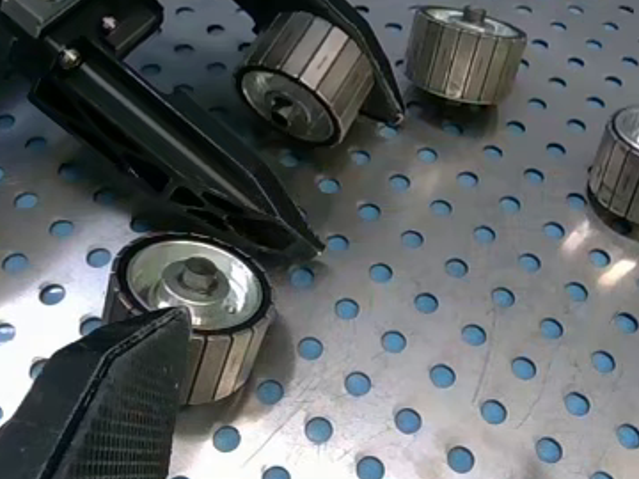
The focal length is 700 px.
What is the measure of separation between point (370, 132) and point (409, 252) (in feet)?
0.159

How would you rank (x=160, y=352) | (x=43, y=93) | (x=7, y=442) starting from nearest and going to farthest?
(x=7, y=442), (x=160, y=352), (x=43, y=93)

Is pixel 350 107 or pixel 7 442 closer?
pixel 7 442

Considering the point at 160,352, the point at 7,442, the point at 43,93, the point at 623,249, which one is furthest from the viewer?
the point at 623,249

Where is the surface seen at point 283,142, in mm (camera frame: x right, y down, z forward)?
(-11, -30, 219)

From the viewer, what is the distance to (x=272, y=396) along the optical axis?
16.6 centimetres

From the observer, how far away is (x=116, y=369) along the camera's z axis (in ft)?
0.256

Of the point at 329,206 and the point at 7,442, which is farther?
the point at 329,206

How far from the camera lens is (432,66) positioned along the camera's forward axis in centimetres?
21.5

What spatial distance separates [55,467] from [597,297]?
0.163 m

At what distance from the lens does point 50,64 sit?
0.504 feet

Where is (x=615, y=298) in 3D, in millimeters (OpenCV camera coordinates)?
(83, 17, 191)

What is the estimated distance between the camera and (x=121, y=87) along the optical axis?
0.159 metres

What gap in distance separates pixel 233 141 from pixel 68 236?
0.185 feet

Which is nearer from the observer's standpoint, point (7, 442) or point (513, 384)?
point (7, 442)

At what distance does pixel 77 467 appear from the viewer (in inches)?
2.57

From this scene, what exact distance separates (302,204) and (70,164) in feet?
0.227

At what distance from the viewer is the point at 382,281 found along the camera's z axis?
190 mm

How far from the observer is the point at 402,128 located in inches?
8.93

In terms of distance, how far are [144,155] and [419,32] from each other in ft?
0.322

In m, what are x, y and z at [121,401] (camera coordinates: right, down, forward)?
(-0.022, 0.018, 0.078)

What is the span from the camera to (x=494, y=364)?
0.176 metres

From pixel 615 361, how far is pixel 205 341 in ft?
0.353
